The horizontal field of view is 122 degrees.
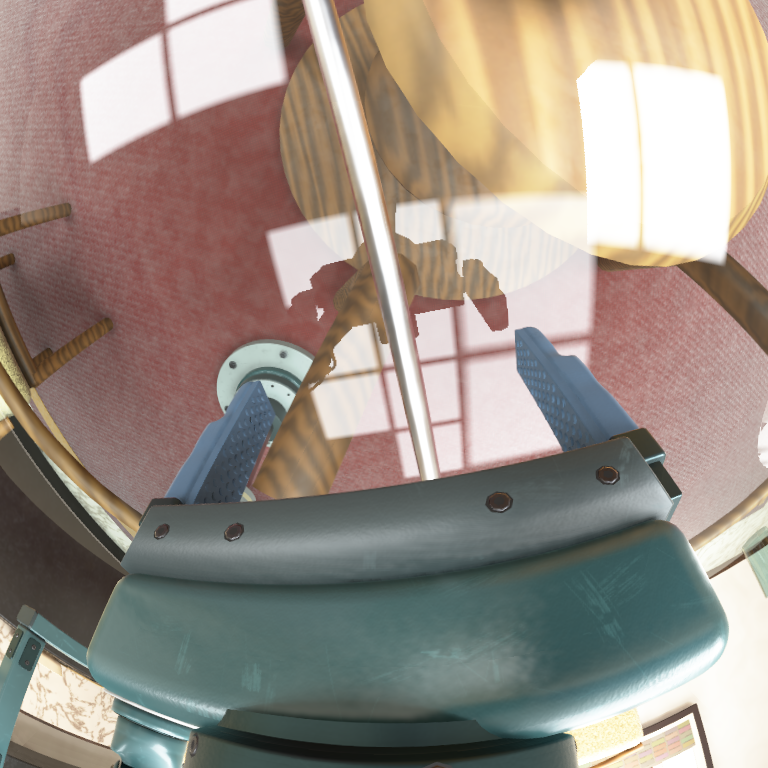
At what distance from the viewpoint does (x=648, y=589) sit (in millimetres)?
34

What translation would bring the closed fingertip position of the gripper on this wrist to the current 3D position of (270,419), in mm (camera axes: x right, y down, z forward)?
(-52, 20, 3)

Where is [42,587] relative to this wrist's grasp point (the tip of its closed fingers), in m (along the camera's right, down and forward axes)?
(-1.766, 1.055, 0.889)

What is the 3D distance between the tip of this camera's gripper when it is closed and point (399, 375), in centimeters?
1.4

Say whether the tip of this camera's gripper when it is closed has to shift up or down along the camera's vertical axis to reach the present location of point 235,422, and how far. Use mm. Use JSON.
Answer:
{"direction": "down", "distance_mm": 18}

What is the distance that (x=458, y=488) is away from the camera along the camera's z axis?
6.2 cm

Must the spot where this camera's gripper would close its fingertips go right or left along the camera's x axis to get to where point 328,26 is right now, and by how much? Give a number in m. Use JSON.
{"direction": "left", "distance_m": 0.022}

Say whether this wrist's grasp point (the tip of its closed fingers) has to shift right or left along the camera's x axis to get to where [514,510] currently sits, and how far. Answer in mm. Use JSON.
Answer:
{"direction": "right", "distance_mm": 20}

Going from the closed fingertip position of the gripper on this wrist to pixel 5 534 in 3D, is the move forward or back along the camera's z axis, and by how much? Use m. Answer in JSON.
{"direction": "forward", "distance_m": 0.783}

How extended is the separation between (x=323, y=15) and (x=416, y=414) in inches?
7.22

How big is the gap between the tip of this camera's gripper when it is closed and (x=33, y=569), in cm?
220.5

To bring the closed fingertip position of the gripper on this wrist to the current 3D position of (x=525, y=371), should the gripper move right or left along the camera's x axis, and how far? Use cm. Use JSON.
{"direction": "right", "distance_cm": 5.4}

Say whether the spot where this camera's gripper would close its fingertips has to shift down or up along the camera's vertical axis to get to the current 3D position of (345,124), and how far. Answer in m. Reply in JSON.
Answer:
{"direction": "up", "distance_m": 0.093}

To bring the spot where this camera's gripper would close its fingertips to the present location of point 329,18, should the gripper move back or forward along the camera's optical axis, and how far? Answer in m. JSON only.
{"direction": "back", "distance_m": 0.067}

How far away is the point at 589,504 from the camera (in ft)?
0.166

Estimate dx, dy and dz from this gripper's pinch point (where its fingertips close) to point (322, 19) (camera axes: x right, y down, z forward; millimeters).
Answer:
(-25, -134, -68)

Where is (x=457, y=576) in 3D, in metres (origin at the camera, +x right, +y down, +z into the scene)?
(0.011, 0.028, 0.047)

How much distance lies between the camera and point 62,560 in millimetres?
1240
